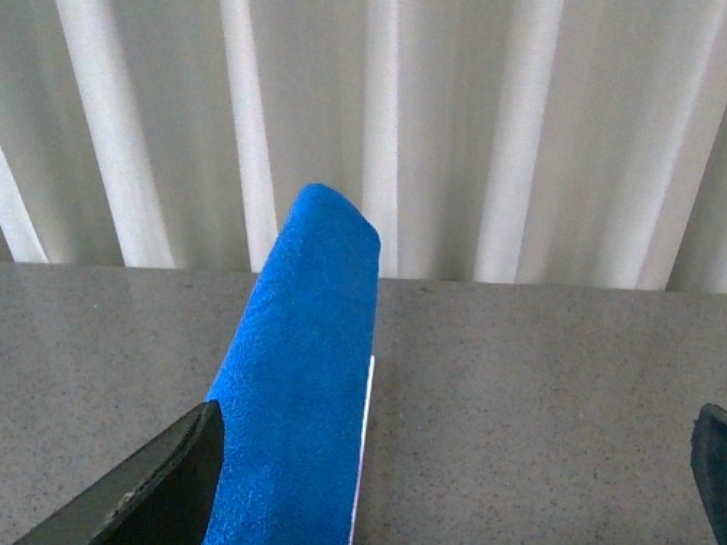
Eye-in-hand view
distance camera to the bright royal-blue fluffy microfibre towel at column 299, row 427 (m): 0.283
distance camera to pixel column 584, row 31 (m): 0.560
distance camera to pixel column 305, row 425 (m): 0.285
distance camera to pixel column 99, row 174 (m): 0.714
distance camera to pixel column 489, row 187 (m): 0.652
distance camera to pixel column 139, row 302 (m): 0.668
